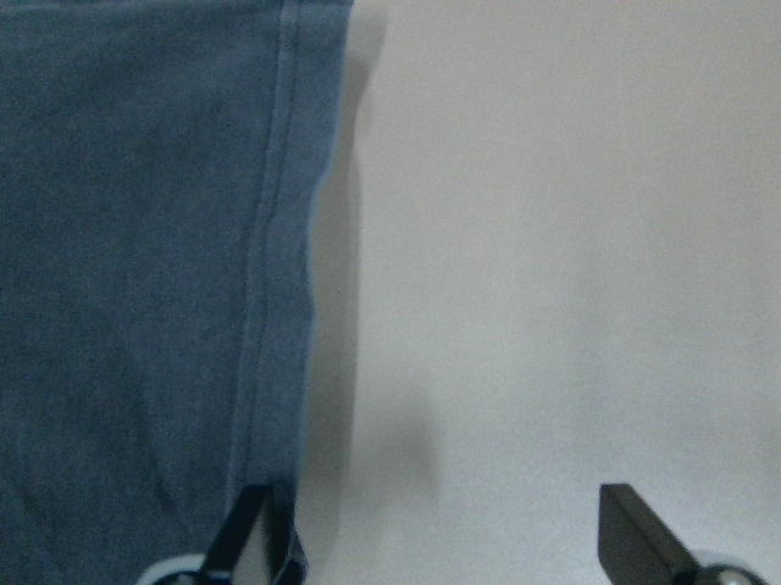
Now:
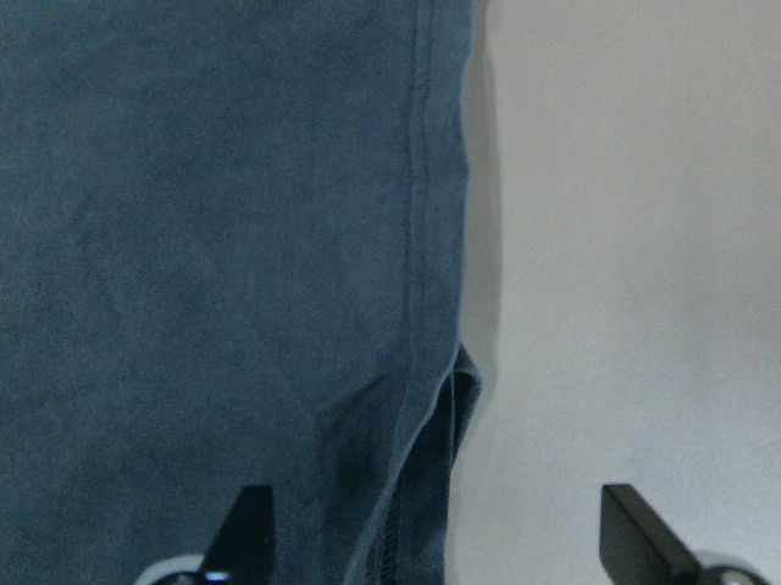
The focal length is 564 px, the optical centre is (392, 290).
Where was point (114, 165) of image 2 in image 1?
out of view
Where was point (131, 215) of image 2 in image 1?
out of view
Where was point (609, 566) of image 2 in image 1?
on the gripper
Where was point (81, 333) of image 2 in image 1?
out of view
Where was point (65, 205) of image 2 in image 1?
out of view
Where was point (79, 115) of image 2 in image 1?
out of view
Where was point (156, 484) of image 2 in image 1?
out of view
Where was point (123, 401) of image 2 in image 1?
out of view
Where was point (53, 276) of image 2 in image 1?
out of view
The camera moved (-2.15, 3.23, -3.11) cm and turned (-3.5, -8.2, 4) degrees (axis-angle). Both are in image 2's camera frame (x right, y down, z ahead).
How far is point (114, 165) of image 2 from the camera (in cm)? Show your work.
Same point in image 1: out of view, so can't triangulate
Depth by eye ~ 21.5 cm
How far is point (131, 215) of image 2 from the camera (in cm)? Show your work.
Same point in image 1: out of view, so can't triangulate
Depth by eye ~ 21.1 cm
